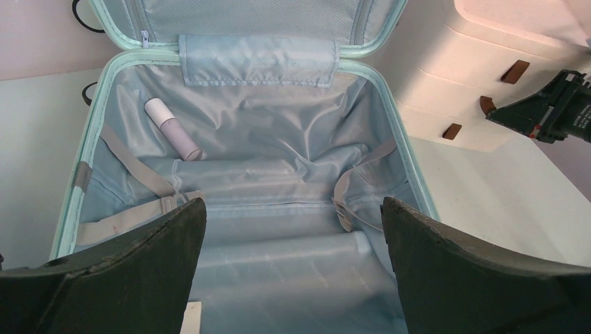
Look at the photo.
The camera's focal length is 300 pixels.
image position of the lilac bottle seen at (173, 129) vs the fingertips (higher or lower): Higher.
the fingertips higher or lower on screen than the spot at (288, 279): Higher.
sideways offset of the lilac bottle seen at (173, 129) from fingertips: Left by 19.0 cm.
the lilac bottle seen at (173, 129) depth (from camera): 46.7 cm.
